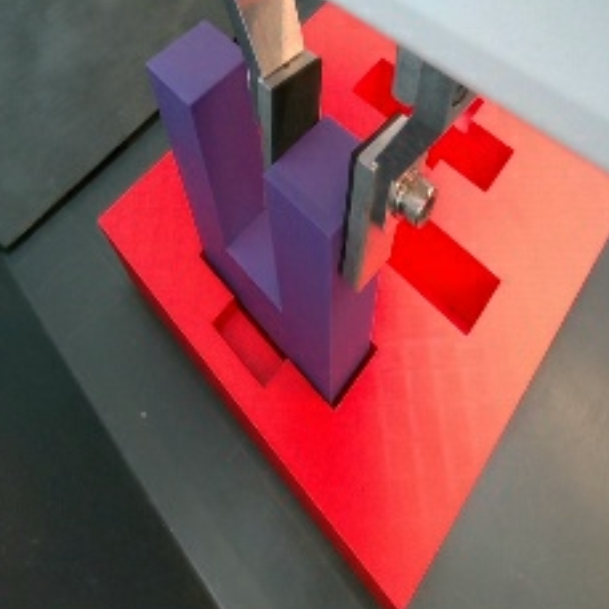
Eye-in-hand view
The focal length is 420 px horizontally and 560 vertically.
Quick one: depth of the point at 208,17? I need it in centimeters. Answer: Approximately 37.6cm
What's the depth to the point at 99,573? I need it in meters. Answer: Approximately 0.173m
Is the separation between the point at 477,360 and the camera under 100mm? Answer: No
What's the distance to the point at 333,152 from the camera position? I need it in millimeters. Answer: Approximately 141mm
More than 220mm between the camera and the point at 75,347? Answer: Yes
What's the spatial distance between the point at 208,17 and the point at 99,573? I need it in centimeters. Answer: Approximately 34.7cm
